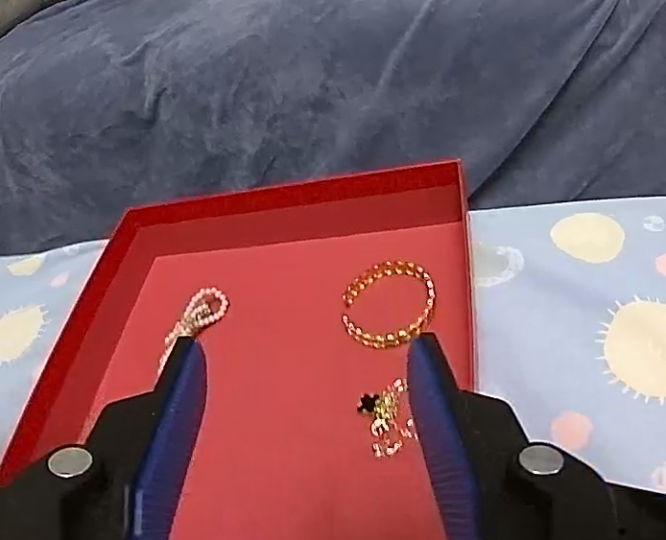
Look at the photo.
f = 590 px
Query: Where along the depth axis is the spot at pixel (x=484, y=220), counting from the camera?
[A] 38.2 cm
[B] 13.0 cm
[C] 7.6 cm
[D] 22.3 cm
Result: [A]
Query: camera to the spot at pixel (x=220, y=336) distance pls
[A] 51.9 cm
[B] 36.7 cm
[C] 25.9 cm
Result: [B]
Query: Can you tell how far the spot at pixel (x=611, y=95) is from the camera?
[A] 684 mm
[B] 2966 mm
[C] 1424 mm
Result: [A]
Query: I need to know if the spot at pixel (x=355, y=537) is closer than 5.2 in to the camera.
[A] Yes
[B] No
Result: [B]
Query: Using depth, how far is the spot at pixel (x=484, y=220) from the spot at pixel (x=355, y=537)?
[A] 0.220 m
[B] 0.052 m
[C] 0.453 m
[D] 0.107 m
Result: [A]
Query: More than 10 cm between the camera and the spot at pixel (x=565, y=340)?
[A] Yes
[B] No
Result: [A]
